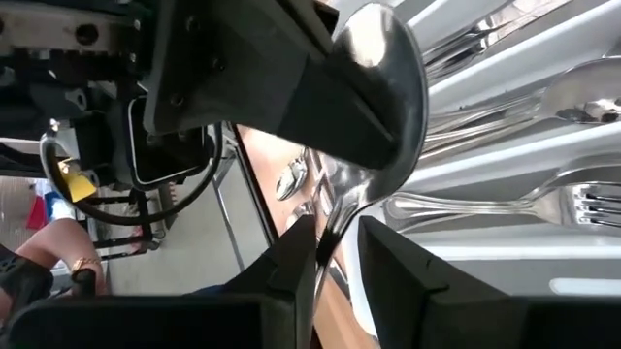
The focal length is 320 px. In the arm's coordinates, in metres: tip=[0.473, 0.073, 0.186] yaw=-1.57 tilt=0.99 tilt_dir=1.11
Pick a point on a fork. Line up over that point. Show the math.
Fork: at (578, 205)
Spot straight below the gripper: (339, 229)
Error right in the picture ≈ 0.027 m
Error up in the picture ≈ 0.004 m
Picture right, in the arm's axes = (cos(yaw), sin(yaw)) = (cos(-1.57), sin(-1.57)) = (0.001, -1.000)
Picture up, in the arm's axes = (-sin(yaw), cos(yaw)) = (1.000, 0.001)
Move = error right * picture right + error up * picture up = 0.027 * (0.001, -1.000) + 0.004 * (1.000, 0.001) = (0.004, -0.027) m
Goal = tip + move = (0.473, 0.073) + (0.004, -0.027) = (0.477, 0.046) m
Length of the move = sqrt(0.004^2 + (-0.027)^2) = 0.027 m
Lined up already (within 0.02 m)? 0.027 >= 0.02, so no
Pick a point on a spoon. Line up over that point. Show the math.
Spoon: at (292, 178)
Spot straight below the gripper: (339, 229)
Error right in the picture ≈ -0.252 m
Error up in the picture ≈ 0.021 m
Picture right, in the arm's axes = (cos(yaw), sin(yaw)) = (cos(-1.57), sin(-1.57)) = (0.001, -1.000)
Picture up, in the arm's axes = (-sin(yaw), cos(yaw)) = (1.000, 0.001)
Move = error right * picture right + error up * picture up = -0.252 * (0.001, -1.000) + 0.021 * (1.000, 0.001) = (0.021, 0.252) m
Goal = tip + move = (0.473, 0.073) + (0.021, 0.252) = (0.494, 0.325) m
Length of the move = sqrt(0.021^2 + 0.252^2) = 0.253 m
Lined up already (within 0.02 m)? 0.253 >= 0.02, so no
